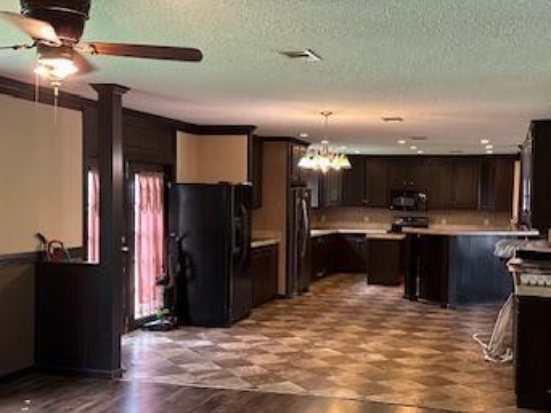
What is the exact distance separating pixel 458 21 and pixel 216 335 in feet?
15.7

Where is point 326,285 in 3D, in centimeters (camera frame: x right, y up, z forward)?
(82, -125, 1119)

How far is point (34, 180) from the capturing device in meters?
5.85

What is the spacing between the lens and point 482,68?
14.7ft

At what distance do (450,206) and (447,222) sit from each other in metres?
0.41

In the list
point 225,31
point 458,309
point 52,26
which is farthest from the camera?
point 458,309

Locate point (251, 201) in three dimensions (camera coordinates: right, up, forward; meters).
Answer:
(-0.28, 0.05, 8.29)

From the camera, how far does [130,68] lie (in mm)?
4830

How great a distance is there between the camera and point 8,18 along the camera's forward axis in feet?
7.79

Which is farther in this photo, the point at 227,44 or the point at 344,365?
the point at 344,365

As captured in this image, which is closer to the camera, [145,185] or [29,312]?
[29,312]

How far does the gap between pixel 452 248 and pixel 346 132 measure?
2054 mm

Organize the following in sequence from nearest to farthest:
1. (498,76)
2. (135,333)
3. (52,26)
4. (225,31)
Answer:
1. (52,26)
2. (225,31)
3. (498,76)
4. (135,333)

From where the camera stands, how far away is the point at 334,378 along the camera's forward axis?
5.60 m

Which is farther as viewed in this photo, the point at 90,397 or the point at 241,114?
the point at 241,114

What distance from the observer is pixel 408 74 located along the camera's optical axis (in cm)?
476

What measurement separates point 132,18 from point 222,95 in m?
2.57

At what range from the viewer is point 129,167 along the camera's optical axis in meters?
7.32

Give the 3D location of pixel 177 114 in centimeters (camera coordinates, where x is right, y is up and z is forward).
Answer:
(-103, 96, 758)

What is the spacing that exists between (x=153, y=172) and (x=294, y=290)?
9.73ft

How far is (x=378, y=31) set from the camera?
3.54 metres

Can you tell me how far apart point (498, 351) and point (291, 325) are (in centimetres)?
240

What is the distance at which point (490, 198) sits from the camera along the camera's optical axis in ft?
41.7
